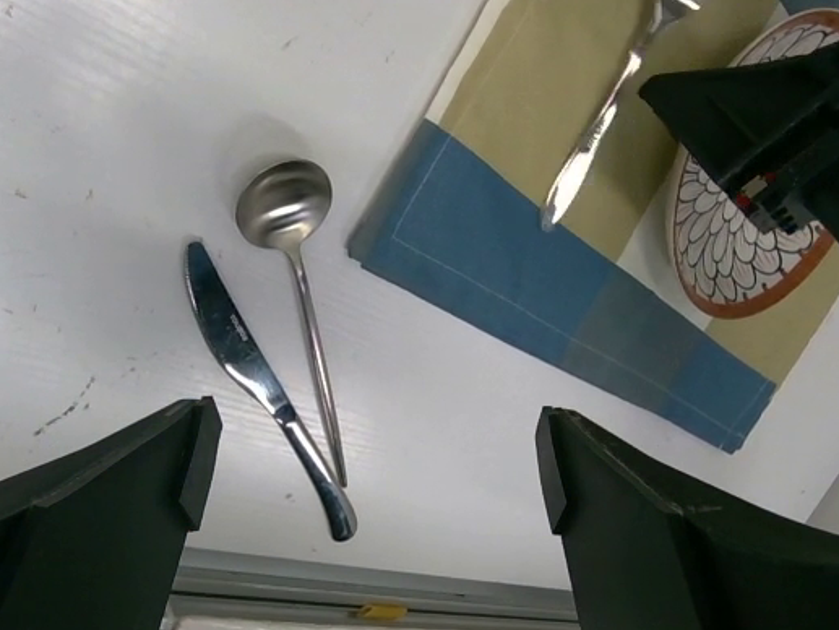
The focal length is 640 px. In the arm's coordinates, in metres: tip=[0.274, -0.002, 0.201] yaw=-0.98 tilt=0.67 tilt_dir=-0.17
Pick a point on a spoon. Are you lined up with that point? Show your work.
Spoon: at (286, 202)
Where the gripper would land if lowered straight down: (198, 238)
Gap right in the image ≈ 0.037 m
Gap up in the image ≈ 0.017 m
Image right, in the arm's axes = (cos(yaw), sin(yaw)) = (cos(-0.98), sin(-0.98)) = (0.557, -0.830)
Image up, in the arm's axes = (-sin(yaw), cos(yaw)) = (0.830, 0.557)
Move = gap right · image right + gap up · image up = 0.037 · (0.557, -0.830) + 0.017 · (0.830, 0.557) = (0.035, -0.021) m
Target = tip + move = (0.274, -0.002) + (0.035, -0.021) = (0.309, -0.023) m
Length of the move = √(0.035² + (-0.021)²) = 0.041 m
Lined up (within 0.02 m)? 0.041 ≥ 0.02, so no
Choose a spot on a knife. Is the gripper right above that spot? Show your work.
Knife: at (231, 341)
Where the gripper would land if lowered straight down: (198, 238)
Gap right in the image ≈ 0.010 m
Gap up in the image ≈ -0.056 m
Image right, in the arm's axes = (cos(yaw), sin(yaw)) = (cos(-0.98), sin(-0.98)) = (0.557, -0.830)
Image up, in the arm's axes = (-sin(yaw), cos(yaw)) = (0.830, 0.557)
Move = gap right · image right + gap up · image up = 0.010 · (0.557, -0.830) + (-0.056) · (0.830, 0.557) = (-0.041, -0.039) m
Target = tip + move = (0.274, -0.002) + (-0.041, -0.039) = (0.233, -0.041) m
Length of the move = √((-0.041)² + (-0.039)²) = 0.057 m
Lined up (within 0.02 m)? 0.057 ≥ 0.02, so no
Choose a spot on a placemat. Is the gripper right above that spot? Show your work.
Placemat: at (585, 296)
Where the gripper would land if lowered straight down: (198, 238)
Gap right in the image ≈ 0.251 m
Gap up in the image ≈ -0.068 m
Image right, in the arm's axes = (cos(yaw), sin(yaw)) = (cos(-0.98), sin(-0.98)) = (0.557, -0.830)
Image up, in the arm's axes = (-sin(yaw), cos(yaw)) = (0.830, 0.557)
Move = gap right · image right + gap up · image up = 0.251 · (0.557, -0.830) + (-0.068) · (0.830, 0.557) = (0.083, -0.246) m
Target = tip + move = (0.274, -0.002) + (0.083, -0.246) = (0.357, -0.248) m
Length of the move = √(0.083² + (-0.246)²) = 0.260 m
Lined up (within 0.02 m)? 0.260 ≥ 0.02, so no
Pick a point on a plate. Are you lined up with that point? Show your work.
Plate: at (735, 268)
Where the gripper would land if lowered straight down: (198, 238)
Gap right in the image ≈ 0.390 m
Gap up in the image ≈ -0.064 m
Image right, in the arm's axes = (cos(yaw), sin(yaw)) = (cos(-0.98), sin(-0.98)) = (0.557, -0.830)
Image up, in the arm's axes = (-sin(yaw), cos(yaw)) = (0.830, 0.557)
Move = gap right · image right + gap up · image up = 0.390 · (0.557, -0.830) + (-0.064) · (0.830, 0.557) = (0.164, -0.359) m
Target = tip + move = (0.274, -0.002) + (0.164, -0.359) = (0.438, -0.361) m
Length of the move = √(0.164² + (-0.359)²) = 0.395 m
Lined up (within 0.02 m)? 0.395 ≥ 0.02, so no
